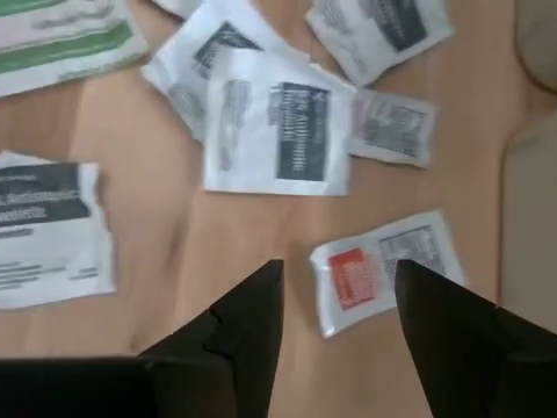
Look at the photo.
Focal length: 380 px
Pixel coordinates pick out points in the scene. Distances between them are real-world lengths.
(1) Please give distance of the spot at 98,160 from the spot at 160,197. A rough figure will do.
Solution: 1 inch.
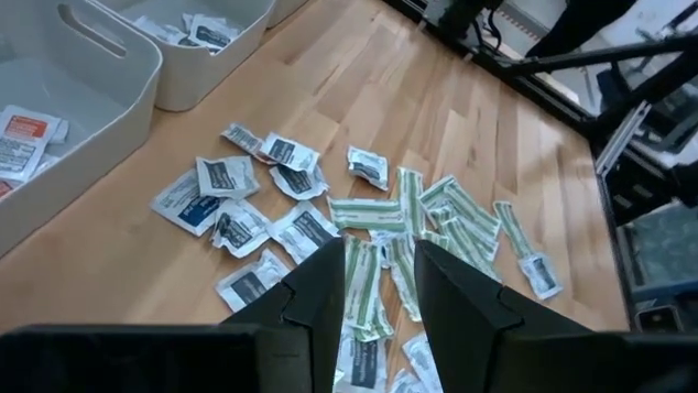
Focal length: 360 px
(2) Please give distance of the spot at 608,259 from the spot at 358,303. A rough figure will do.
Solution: 17 inches.
